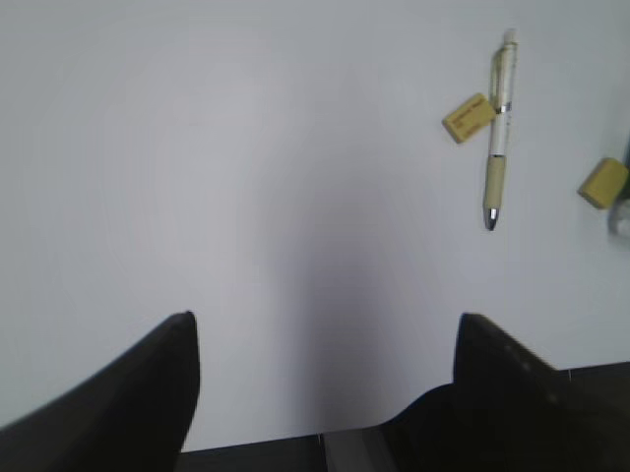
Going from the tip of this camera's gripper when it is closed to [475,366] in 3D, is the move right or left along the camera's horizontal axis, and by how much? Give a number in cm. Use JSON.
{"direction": "right", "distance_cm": 3.2}

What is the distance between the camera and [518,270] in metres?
0.356

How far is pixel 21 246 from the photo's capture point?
33.7 cm

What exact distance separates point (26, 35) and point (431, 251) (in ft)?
1.049

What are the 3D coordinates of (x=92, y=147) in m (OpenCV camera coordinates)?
(-0.154, -0.050, 0.338)

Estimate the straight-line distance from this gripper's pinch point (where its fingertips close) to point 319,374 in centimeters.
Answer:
24.3

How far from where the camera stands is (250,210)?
1.129 ft

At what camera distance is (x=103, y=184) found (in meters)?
0.339

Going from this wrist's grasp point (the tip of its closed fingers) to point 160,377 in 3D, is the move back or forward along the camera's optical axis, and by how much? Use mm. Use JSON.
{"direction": "back", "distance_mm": 25}

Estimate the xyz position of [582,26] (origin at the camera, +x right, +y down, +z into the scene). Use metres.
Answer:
(0.194, -0.141, 0.355)

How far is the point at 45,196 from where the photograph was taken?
337 mm

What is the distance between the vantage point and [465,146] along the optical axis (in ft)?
1.154

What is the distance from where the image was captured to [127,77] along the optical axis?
0.338 m

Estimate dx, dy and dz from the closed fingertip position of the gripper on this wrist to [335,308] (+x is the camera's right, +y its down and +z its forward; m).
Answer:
(0.012, 0.032, 0.229)

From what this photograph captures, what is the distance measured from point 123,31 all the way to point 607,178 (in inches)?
13.98

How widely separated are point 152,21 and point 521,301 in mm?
330

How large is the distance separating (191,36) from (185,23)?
1.0 centimetres

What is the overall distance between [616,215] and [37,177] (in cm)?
41.3

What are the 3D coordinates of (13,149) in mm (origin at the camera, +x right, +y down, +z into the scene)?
(-207, -48, 335)

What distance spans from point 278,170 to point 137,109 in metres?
0.106

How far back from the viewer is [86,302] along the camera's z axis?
0.340 meters

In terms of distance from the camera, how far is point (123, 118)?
1.110 feet
